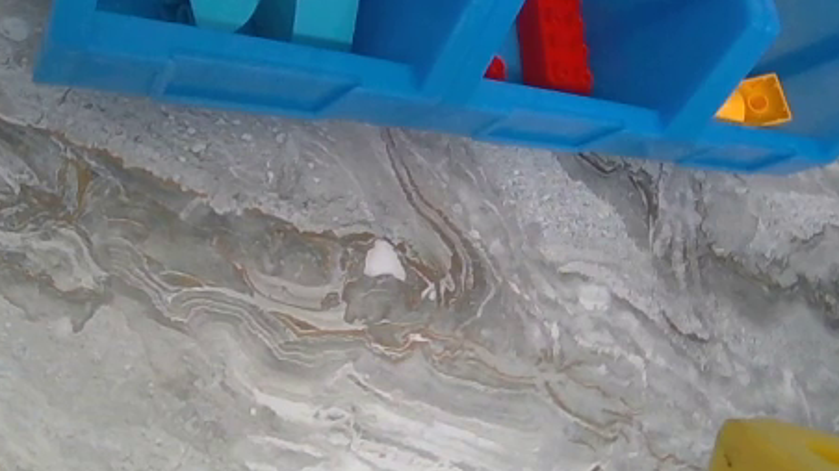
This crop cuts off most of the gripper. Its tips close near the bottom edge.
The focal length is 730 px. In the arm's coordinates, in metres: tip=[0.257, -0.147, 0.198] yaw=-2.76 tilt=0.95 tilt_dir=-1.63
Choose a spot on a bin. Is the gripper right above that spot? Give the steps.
Bin: pixel (292, 86)
Where the gripper would land: (69, 468)
Error right in the image: about 0.054 m
Error up in the image: about 0.135 m
Image right, in the arm's axes = (cos(yaw), sin(yaw)) = (cos(-2.76), sin(-2.76)) = (-0.928, -0.372)
Image up, in the arm's axes = (-sin(yaw), cos(yaw)) = (0.372, -0.928)
Move = error right * image right + error up * image up = 0.054 * (-0.928, -0.372) + 0.135 * (0.372, -0.928) = (0.000, -0.145) m
Target = tip + move = (0.257, -0.147) + (0.000, -0.145) = (0.257, -0.292) m
Distance to move = sqrt(0.000^2 + (-0.145)^2) = 0.145 m
Lined up (within 0.02 m)? 0.145 >= 0.02, so no
